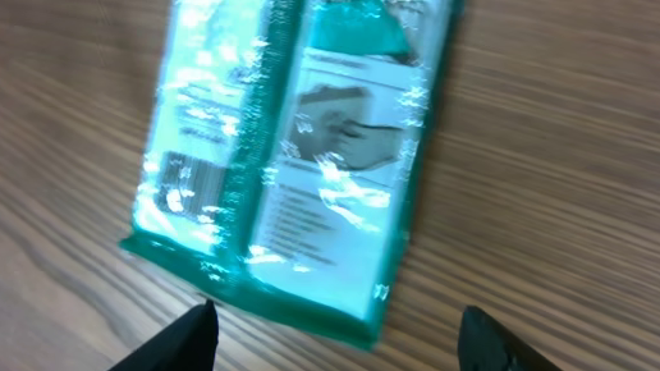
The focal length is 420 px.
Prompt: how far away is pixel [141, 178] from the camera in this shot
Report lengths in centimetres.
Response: 23.3

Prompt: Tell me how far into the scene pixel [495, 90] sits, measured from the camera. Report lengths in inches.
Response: 6.2

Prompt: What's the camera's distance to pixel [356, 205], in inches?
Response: 6.9

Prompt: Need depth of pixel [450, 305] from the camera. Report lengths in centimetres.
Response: 17.2

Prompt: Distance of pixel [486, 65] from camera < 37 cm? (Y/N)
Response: Y.

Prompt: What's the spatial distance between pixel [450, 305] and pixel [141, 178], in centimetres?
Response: 17.5

